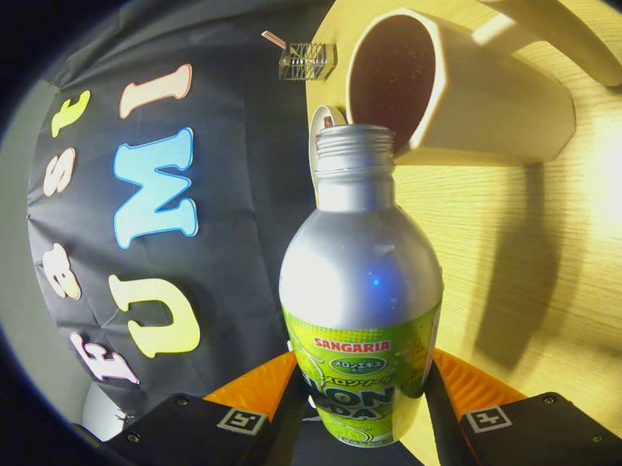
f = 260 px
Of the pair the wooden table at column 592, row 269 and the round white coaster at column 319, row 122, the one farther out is the round white coaster.
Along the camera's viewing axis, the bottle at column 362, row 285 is 7.6 cm out.
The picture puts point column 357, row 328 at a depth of 7.6 cm.
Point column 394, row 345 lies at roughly 7.8 cm from the camera.
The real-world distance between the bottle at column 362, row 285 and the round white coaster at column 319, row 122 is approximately 50.9 cm.
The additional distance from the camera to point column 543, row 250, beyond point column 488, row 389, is 4.2 cm.
